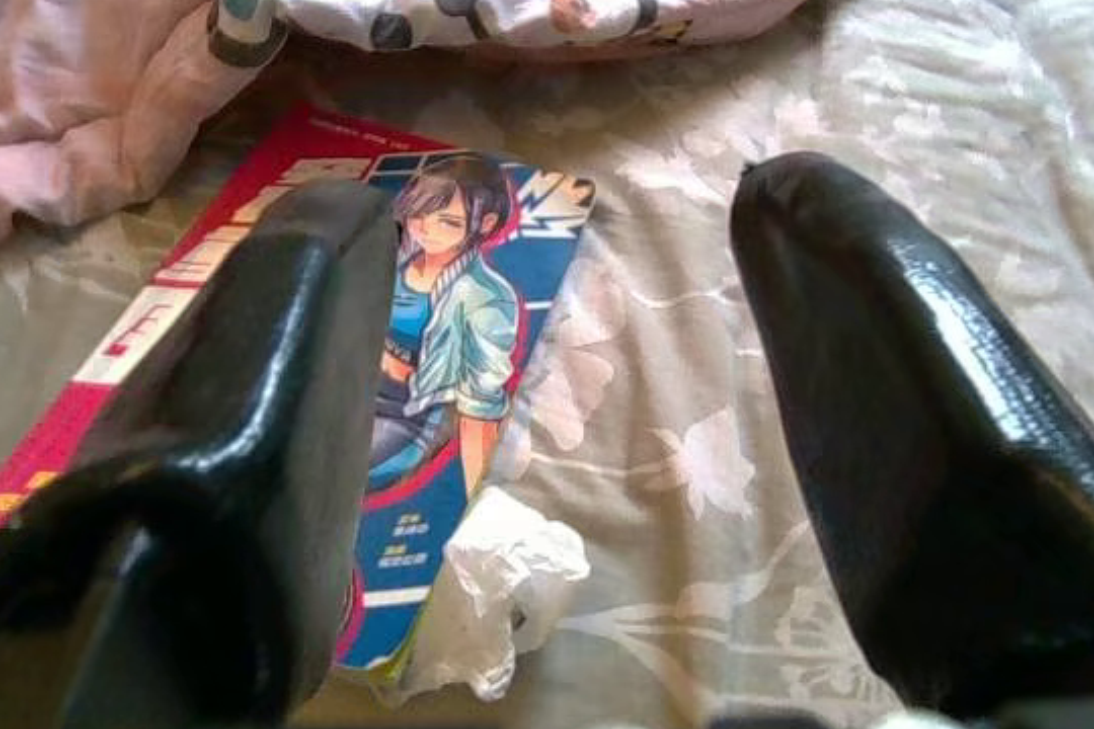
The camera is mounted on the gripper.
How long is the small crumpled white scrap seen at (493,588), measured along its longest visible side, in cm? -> 5.4
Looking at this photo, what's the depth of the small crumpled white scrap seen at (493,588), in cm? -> 21.8
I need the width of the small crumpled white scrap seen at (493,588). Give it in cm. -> 3.4
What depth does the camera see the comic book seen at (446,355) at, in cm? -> 29.1
